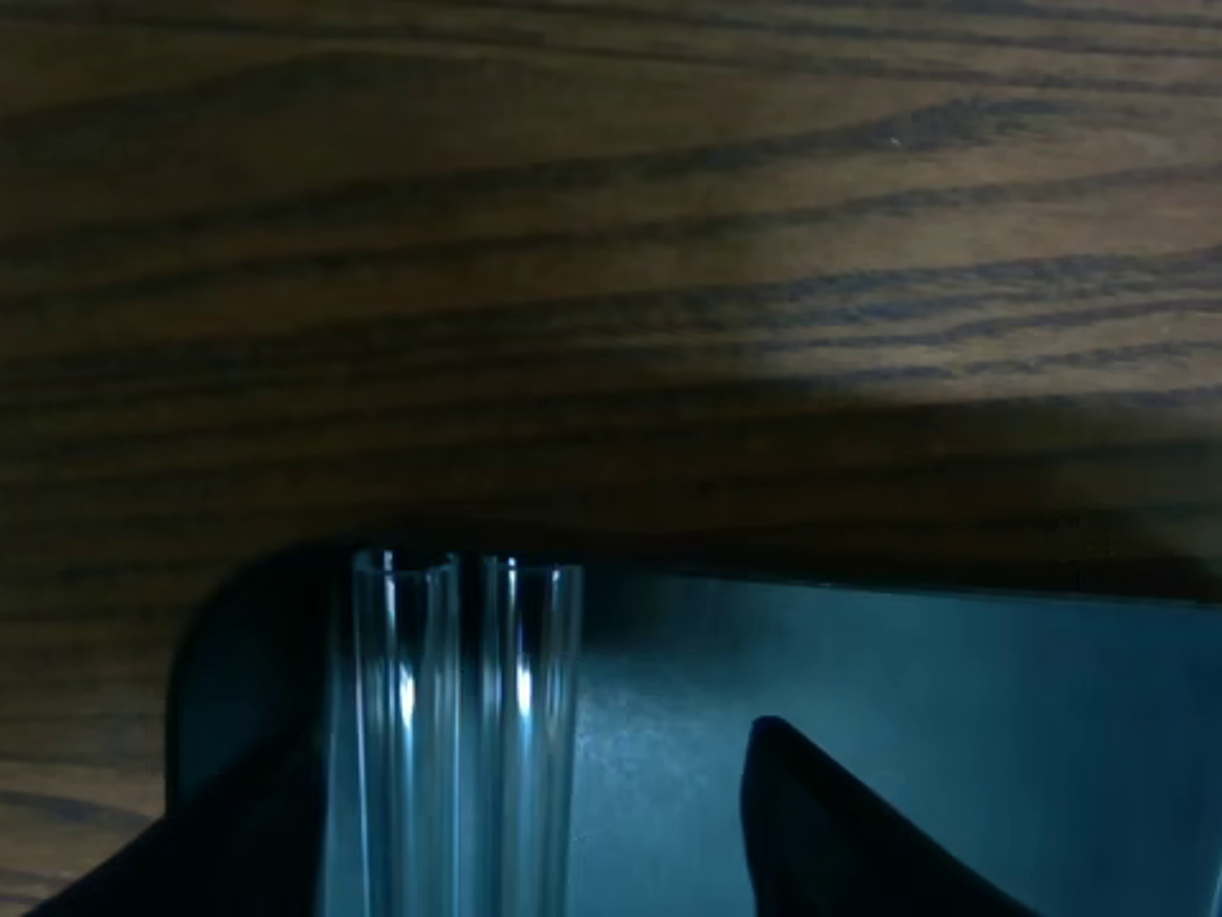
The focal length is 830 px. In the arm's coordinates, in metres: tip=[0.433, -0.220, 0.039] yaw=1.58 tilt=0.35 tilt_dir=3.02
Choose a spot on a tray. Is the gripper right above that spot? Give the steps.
Tray: pixel (1004, 739)
Going straight down, the gripper lands at: (523, 640)
Gap right in the picture ≈ 0.087 m
Gap up in the picture ≈ -0.018 m
Picture right, in the arm's axes = (cos(yaw), sin(yaw)) = (cos(1.58), sin(1.58)) = (-0.009, 1.000)
Picture up, in the arm's axes = (-sin(yaw), cos(yaw)) = (-1.000, -0.009)
Move = gap right × picture right + gap up × picture up = 0.087 × (-0.009, 1.000) + (-0.018) × (-1.000, -0.009) = (0.017, 0.087) m
New position = tip + move = (0.433, -0.220) + (0.017, 0.087) = (0.450, -0.133) m
Distance to move = √(0.017² + 0.087²) = 0.089 m
Lined up (within 0.02 m)? 0.089 ≥ 0.02, so no
